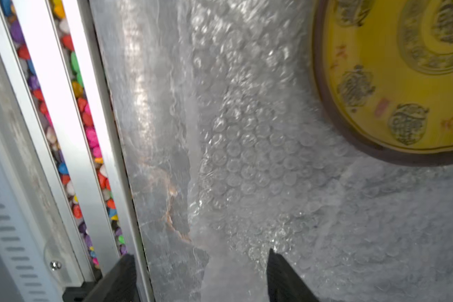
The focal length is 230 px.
What's the approach-axis offset to the yellow plate at (421, 32) from the fingertips, in m?

0.074 m

What's the spacing between the jaw tips and the bubble wrap at (405, 239), in m?

0.183 m

left/right distance from the fingertips to the yellow plate at (421, 32)
Give it in m.

right: 0.121 m

Tell me the up/down offset of the yellow plate at (421, 32) relative to the end effector's line of sight in the wrist image. Give it in m.

up: 0.080 m

